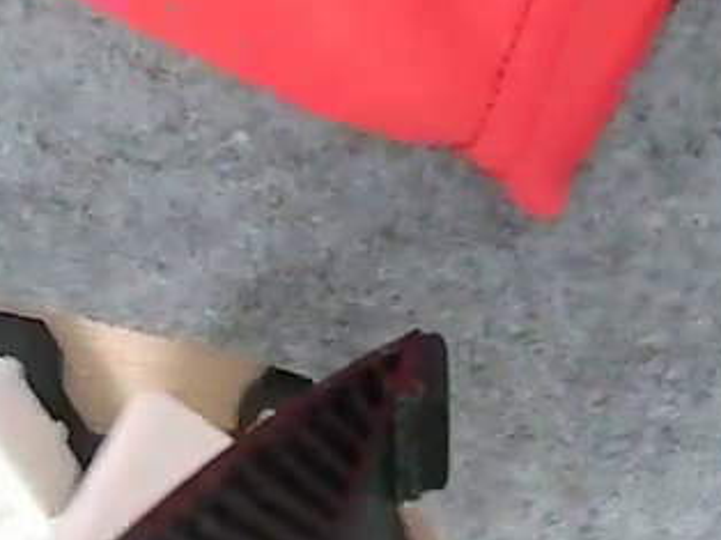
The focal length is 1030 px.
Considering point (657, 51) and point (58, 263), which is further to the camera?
point (58, 263)

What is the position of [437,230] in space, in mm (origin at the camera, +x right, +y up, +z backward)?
(13, 7, -177)

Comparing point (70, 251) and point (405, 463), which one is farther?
point (70, 251)

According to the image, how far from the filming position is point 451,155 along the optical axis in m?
0.170

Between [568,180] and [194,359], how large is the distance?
0.263ft

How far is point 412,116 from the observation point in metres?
0.166

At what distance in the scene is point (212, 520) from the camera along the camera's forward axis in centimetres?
10.0

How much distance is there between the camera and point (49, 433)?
0.208 metres

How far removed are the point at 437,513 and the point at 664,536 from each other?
0.045 metres

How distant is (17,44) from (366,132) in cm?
5.7

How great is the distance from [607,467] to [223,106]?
0.318 feet

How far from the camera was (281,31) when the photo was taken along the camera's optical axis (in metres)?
0.164

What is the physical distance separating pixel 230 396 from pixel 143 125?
0.187 ft

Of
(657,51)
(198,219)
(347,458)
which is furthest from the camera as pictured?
(198,219)

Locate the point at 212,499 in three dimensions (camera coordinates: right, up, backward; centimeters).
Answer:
(-1.4, -2.2, -10.3)

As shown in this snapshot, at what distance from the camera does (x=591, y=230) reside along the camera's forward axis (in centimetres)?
17.2

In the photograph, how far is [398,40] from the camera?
0.160m

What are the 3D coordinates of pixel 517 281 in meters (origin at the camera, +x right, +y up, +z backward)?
(0.027, -0.002, -0.179)

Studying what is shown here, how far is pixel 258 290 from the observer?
0.189 meters

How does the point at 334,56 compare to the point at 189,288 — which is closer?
the point at 334,56

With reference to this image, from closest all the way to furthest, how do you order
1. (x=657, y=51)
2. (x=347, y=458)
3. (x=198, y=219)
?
(x=347, y=458)
(x=657, y=51)
(x=198, y=219)

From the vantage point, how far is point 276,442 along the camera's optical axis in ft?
0.369
